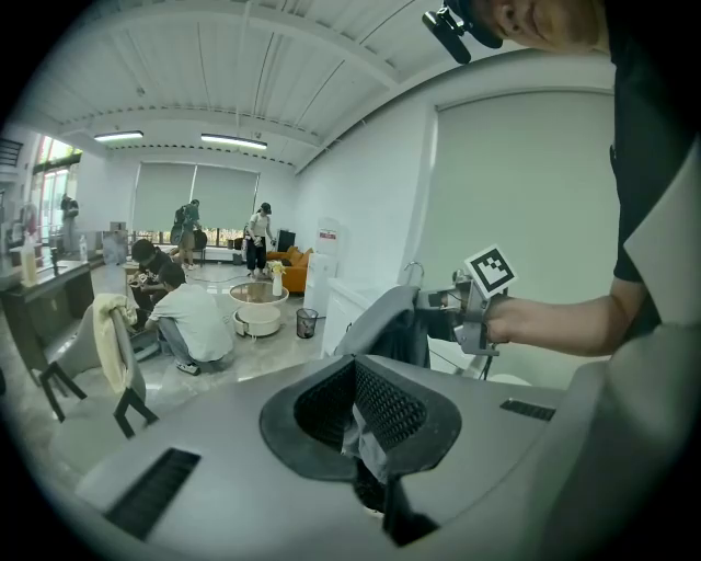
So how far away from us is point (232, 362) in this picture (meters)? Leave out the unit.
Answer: 1.17
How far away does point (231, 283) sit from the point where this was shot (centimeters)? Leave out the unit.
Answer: 289
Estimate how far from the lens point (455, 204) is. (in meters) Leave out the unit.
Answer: 1.14
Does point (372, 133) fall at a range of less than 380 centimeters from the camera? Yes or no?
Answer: Yes
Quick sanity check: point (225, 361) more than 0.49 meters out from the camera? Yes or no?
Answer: Yes
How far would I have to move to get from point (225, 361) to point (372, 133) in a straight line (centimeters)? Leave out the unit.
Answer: 298
